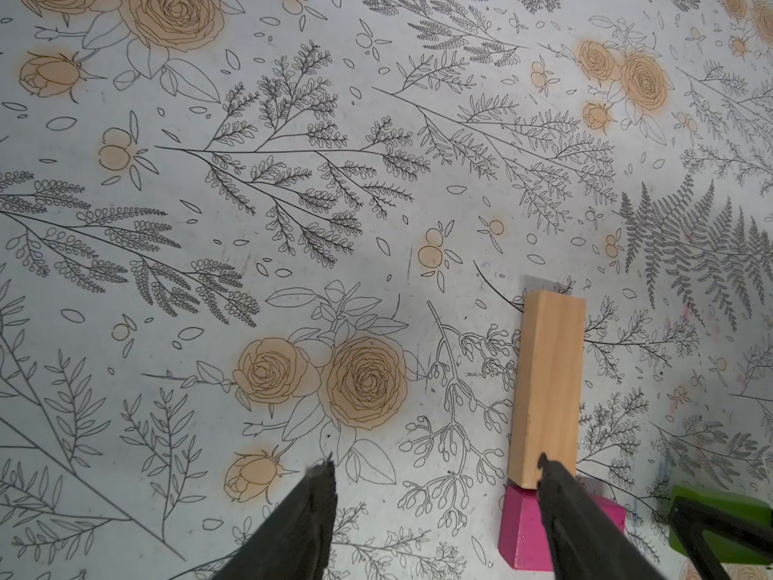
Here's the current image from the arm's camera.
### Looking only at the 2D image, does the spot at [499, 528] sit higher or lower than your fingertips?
lower

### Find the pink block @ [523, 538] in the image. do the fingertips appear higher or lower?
higher

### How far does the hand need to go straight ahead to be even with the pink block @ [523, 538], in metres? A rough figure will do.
0.02 m

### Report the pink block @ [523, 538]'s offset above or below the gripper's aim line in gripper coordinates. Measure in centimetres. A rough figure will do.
7 cm down

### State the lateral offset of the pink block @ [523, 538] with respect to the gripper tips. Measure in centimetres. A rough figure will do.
4 cm right

